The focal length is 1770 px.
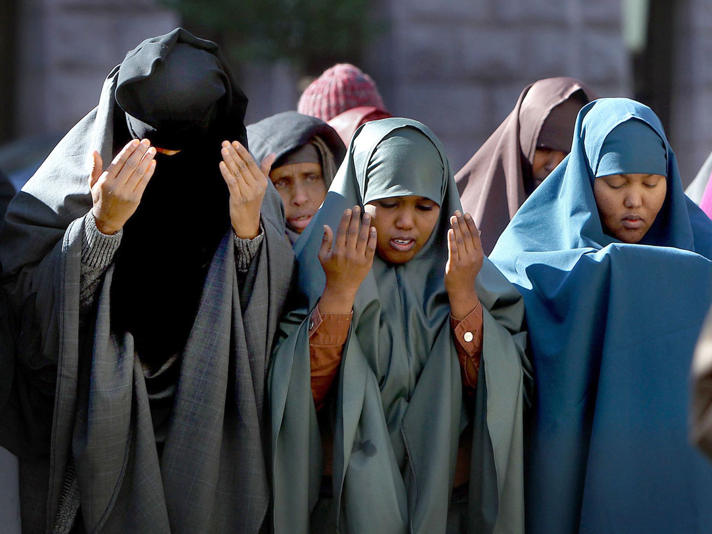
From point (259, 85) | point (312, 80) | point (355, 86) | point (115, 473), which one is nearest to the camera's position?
point (115, 473)

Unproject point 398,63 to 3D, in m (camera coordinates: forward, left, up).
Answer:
(14.12, -0.34, 1.63)

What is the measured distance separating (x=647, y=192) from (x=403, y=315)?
0.86 m

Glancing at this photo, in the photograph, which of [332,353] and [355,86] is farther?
[355,86]

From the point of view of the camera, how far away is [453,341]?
4.68m

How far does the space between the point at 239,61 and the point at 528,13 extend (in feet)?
7.84

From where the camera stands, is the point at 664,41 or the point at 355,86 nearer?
the point at 355,86

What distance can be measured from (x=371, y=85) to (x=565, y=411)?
364 cm

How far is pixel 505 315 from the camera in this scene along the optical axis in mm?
4859

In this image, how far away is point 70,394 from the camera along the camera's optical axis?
14.0 feet

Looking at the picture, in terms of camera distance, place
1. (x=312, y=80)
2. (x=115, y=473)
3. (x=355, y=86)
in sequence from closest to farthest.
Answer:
(x=115, y=473) → (x=355, y=86) → (x=312, y=80)

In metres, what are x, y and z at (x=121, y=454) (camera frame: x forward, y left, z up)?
(4.33, 0.58, -0.46)

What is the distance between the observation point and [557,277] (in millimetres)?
4883

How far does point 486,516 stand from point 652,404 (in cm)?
53

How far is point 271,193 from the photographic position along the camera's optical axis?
5187 mm

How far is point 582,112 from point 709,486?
4.74ft

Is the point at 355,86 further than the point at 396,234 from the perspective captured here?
Yes

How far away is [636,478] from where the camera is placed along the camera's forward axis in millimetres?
4547

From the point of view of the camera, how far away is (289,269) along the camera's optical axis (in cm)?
471

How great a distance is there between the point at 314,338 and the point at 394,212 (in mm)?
487

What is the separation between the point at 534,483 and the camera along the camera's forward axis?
4664 mm

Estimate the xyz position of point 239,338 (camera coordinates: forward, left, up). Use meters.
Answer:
(4.43, 0.29, -0.18)

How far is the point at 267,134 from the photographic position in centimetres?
650
